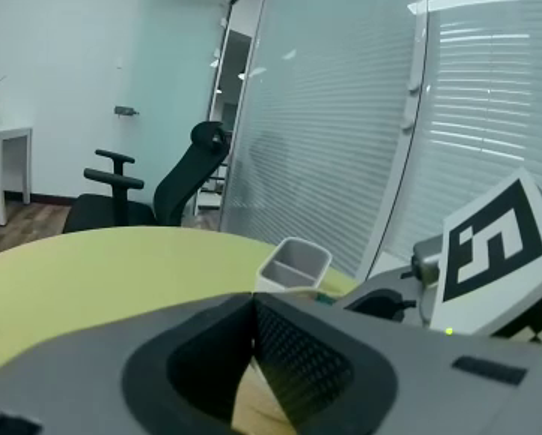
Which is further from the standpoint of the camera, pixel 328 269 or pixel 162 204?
pixel 162 204

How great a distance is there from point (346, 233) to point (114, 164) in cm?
119.4

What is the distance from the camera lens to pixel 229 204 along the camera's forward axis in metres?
1.25

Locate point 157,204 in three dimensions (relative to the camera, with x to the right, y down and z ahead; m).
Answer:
(-0.609, -0.059, 1.129)

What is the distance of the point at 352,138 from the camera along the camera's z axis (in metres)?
0.56

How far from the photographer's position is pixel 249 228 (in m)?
1.06

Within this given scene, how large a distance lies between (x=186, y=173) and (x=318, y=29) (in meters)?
0.87

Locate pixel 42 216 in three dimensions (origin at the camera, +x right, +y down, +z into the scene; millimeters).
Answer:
(-1754, 57, 1260)

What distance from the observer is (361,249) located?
0.55 metres

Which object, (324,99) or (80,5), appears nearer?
(324,99)

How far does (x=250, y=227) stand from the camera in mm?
1042

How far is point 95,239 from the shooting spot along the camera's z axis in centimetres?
37.8

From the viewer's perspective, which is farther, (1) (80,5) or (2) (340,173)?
(1) (80,5)

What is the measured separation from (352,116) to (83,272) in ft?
2.25

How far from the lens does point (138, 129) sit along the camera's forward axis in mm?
1561

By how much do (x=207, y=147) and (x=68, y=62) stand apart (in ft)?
4.89

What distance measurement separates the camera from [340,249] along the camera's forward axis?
0.60 metres
